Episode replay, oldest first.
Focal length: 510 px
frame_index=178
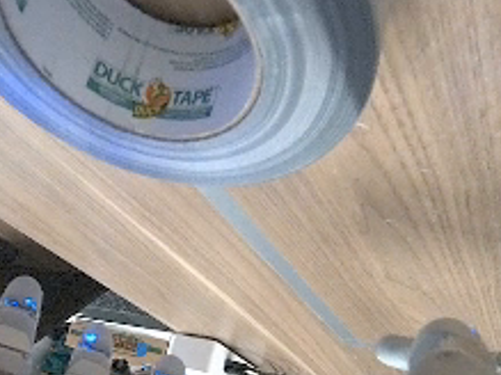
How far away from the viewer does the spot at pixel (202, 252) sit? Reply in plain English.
Looks like 40.3 cm.
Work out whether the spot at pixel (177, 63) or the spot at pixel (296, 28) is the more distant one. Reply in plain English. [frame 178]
The spot at pixel (177, 63) sits farther back.
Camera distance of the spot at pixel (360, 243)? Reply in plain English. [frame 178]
Its depth is about 32.7 cm.
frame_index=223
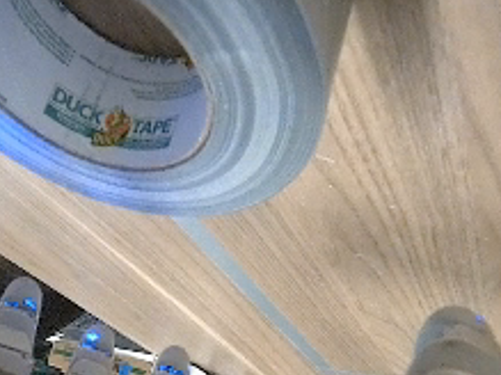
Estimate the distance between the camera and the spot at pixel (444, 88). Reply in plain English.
Looks like 18.6 cm.
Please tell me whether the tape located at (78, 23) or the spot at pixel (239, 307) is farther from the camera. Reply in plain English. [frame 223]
The spot at pixel (239, 307) sits farther back.
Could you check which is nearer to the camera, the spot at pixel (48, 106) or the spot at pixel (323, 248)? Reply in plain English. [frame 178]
The spot at pixel (48, 106).
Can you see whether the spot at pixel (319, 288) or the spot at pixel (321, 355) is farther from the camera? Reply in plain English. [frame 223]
Looks like the spot at pixel (321, 355).
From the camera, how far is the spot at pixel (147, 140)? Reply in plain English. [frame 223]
17.9 cm from the camera.
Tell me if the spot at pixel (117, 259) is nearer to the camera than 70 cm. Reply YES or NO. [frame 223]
YES
